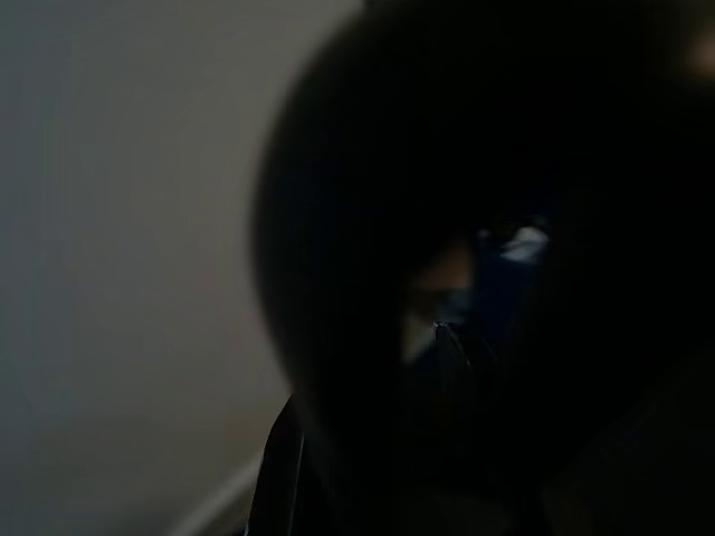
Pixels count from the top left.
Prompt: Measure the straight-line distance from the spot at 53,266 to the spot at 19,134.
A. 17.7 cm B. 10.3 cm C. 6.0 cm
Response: B

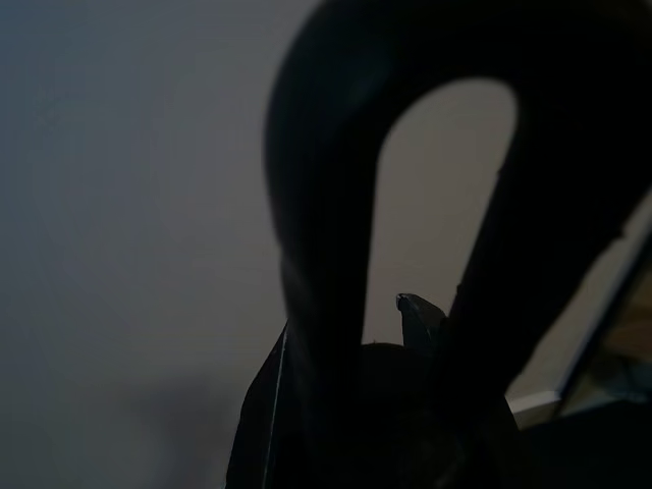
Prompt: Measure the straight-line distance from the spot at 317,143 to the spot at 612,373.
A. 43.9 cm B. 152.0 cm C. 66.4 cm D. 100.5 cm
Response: D

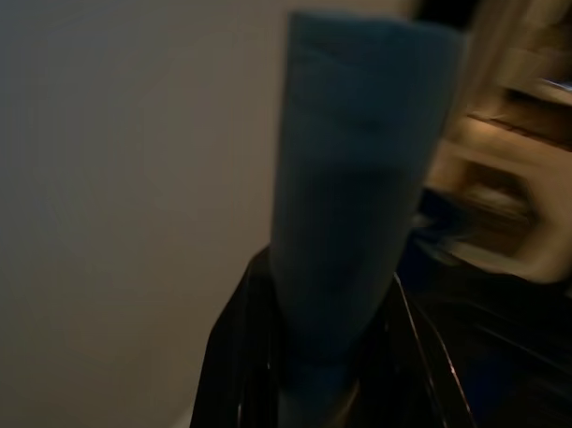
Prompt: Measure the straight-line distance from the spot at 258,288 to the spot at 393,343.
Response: 2.6 cm

